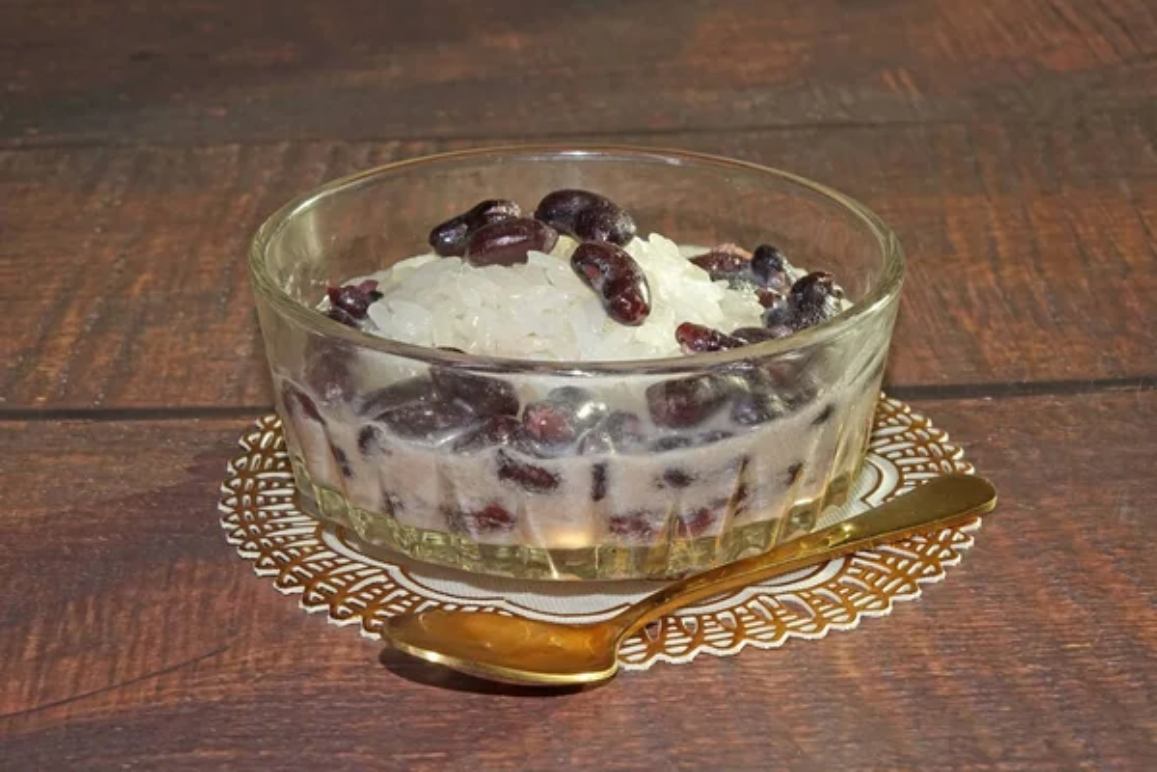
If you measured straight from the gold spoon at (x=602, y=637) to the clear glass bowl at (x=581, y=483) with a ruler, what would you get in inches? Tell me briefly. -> approx 1.1 in
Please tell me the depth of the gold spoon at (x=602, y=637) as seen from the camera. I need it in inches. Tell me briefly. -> Roughly 20.0 in.
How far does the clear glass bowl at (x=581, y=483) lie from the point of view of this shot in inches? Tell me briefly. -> I'd estimate 20.0 in.
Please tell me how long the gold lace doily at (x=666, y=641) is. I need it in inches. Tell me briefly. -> Probably 5.4 in.
